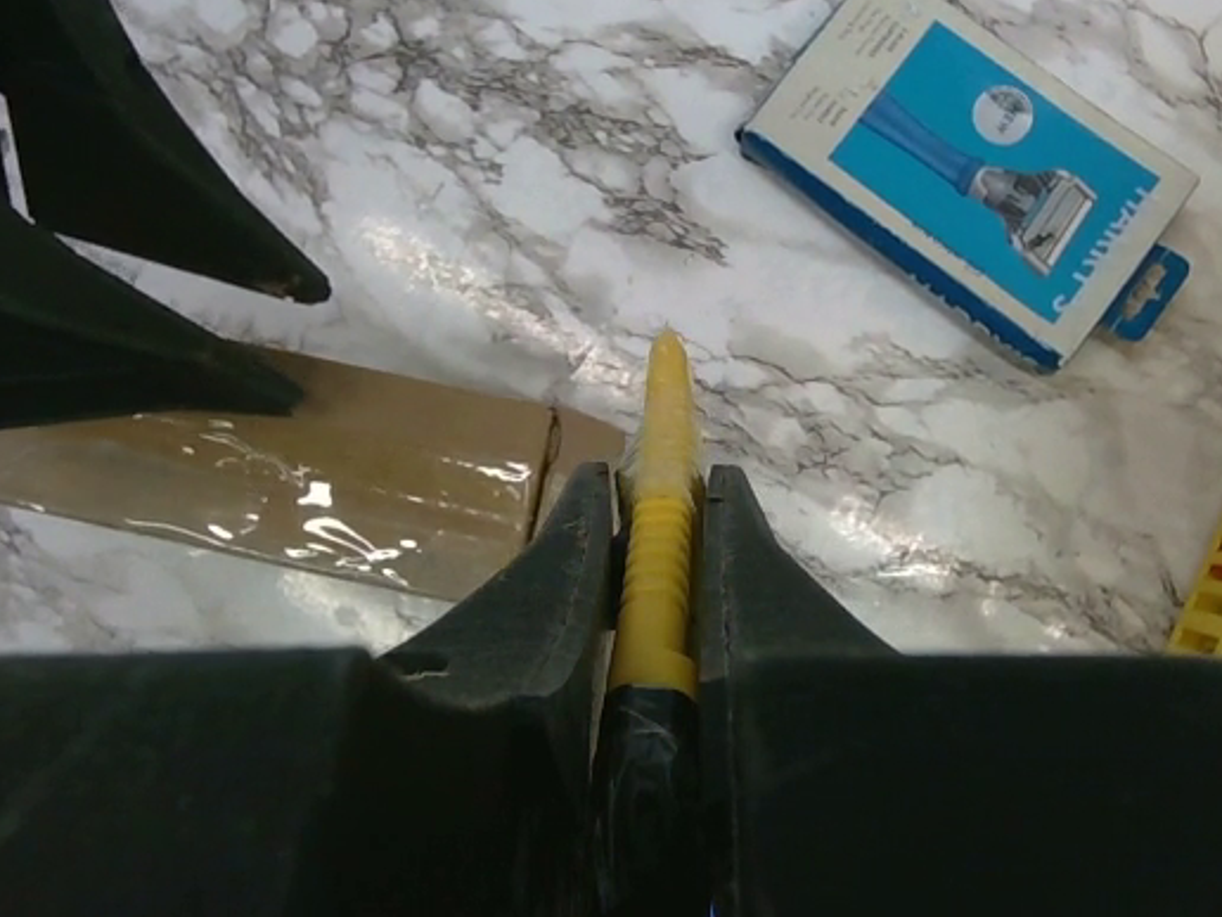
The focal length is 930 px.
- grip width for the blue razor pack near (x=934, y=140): 11.8 centimetres.
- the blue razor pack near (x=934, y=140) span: 21.2 centimetres.
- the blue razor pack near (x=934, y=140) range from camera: 44.8 centimetres.
